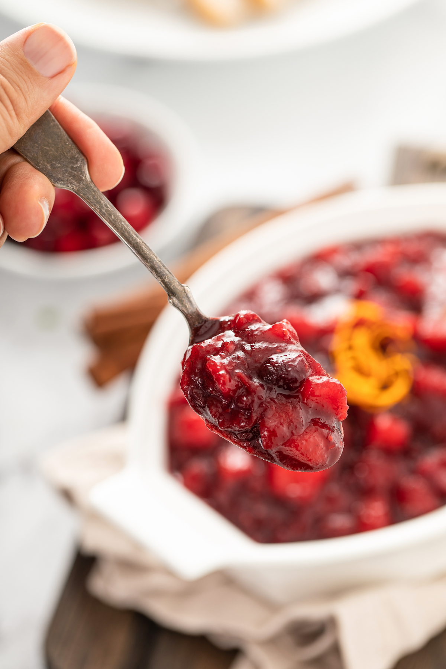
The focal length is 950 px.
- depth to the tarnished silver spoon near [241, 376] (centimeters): 24
